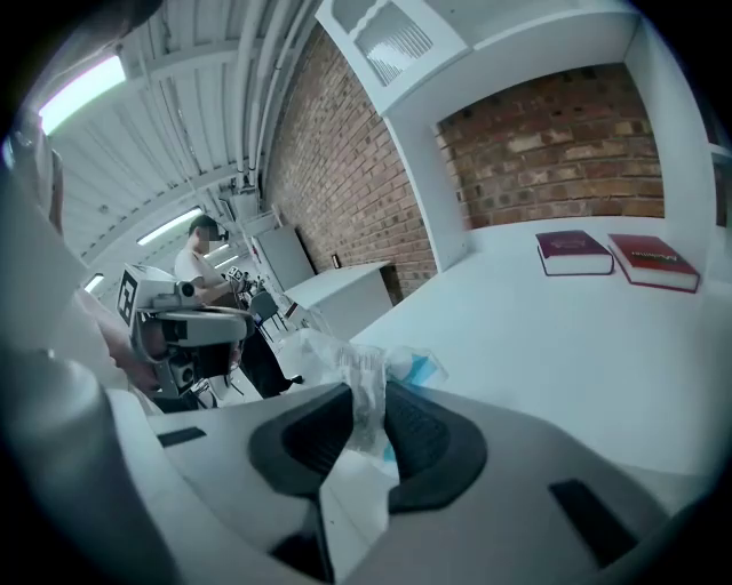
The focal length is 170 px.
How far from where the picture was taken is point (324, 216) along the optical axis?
60.29 inches

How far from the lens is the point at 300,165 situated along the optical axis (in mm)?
1372

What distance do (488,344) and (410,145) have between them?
0.560 meters

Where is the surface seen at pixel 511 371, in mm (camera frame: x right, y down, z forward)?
(175, 95, 163)

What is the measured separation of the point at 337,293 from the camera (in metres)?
0.963

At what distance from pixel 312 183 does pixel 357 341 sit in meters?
1.589

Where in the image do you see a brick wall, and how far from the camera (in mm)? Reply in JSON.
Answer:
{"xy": [342, 150], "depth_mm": 930}

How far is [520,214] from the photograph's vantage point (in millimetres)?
463

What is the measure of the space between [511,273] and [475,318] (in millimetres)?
201

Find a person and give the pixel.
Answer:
(206, 257)

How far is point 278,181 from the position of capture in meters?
1.947

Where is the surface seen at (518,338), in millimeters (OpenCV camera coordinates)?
(217, 64, 198)

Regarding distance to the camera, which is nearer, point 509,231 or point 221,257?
point 509,231

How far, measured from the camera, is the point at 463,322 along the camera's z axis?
28.3cm

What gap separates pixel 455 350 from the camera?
0.237 metres

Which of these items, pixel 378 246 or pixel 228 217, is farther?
pixel 228 217

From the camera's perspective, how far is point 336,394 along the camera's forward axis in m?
0.090

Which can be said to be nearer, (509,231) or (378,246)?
(509,231)

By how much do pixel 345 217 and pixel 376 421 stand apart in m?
1.391
